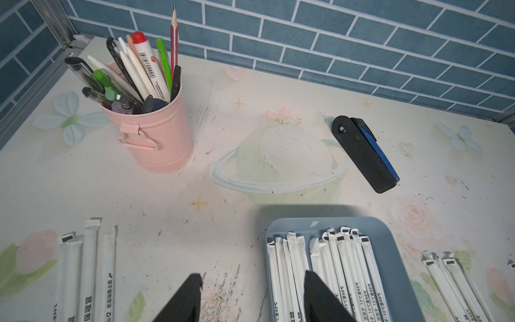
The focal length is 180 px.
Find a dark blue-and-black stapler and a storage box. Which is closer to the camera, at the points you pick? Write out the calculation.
Dark blue-and-black stapler: pixel (365, 156), depth ~ 34.0 cm
Storage box: pixel (390, 239), depth ~ 26.5 cm
Depths: 26.5 < 34.0
Answer: storage box
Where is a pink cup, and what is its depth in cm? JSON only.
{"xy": [156, 139], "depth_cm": 22.1}
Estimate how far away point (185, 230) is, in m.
0.253
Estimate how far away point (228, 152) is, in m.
0.320
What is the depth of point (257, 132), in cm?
35.3
